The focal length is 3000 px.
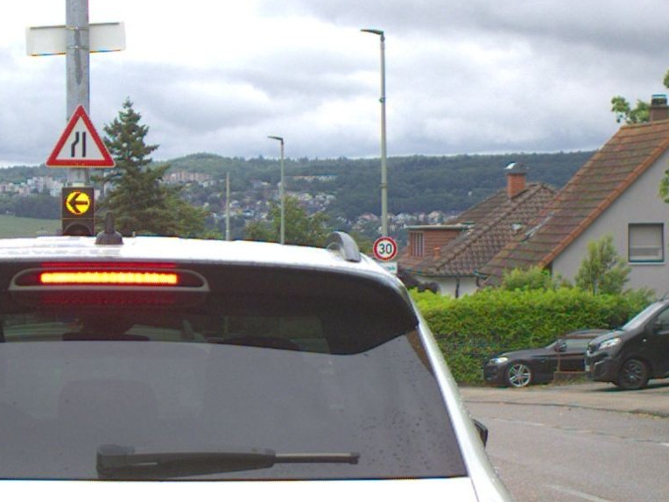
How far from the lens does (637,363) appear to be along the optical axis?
6373 centimetres

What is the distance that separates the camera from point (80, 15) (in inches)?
1386

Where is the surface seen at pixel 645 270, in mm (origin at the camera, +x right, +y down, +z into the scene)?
(7838, 481, 76230)

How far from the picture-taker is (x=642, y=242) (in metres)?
80.5

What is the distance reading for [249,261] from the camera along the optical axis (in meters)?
6.03

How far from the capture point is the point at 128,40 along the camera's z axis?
3570cm

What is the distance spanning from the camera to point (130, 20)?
35504 mm

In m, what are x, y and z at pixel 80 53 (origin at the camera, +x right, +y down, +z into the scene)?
(-3.01, -2.32, 35.56)

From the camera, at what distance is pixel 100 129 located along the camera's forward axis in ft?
116

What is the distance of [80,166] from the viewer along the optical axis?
35116 mm

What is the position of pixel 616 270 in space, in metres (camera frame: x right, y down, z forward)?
(7.13, 0.50, 76.58)

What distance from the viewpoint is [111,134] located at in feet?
116
